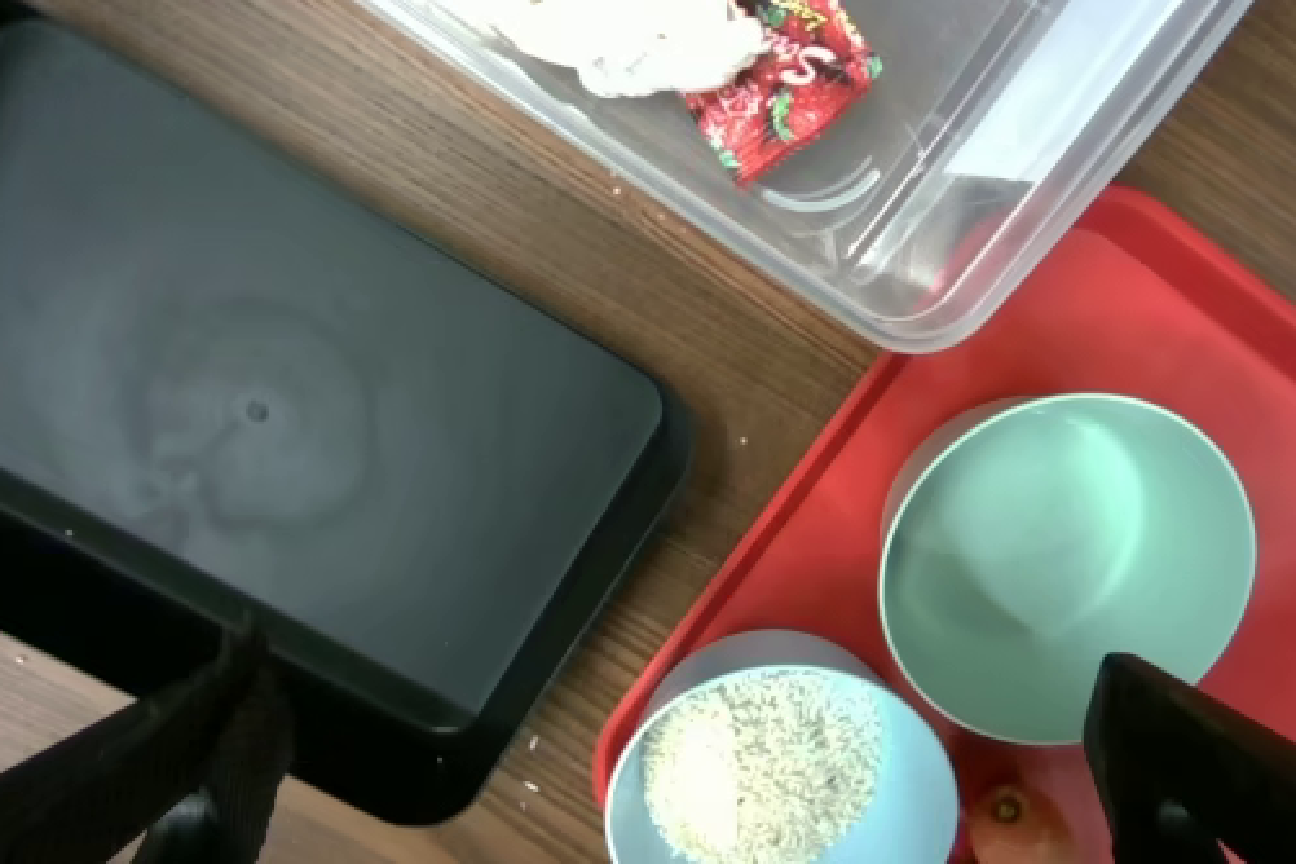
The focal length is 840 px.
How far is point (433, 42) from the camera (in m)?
0.268
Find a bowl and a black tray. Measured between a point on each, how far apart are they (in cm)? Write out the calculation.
Bowl: pixel (1067, 526), depth ≈ 30.9 cm
Black tray: pixel (125, 280), depth ≈ 28.5 cm
Gap in the image plane ≈ 34.4 cm
Depth gap = 30.9 - 28.5 = 2.4 cm
Distance = √(gap in the image plane² + depth gap²) = √(34.4² + 2.4²) = 34.5 cm
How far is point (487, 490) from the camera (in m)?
0.304
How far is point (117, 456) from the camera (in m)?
0.299
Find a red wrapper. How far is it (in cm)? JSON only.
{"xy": [785, 99], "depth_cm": 25.6}
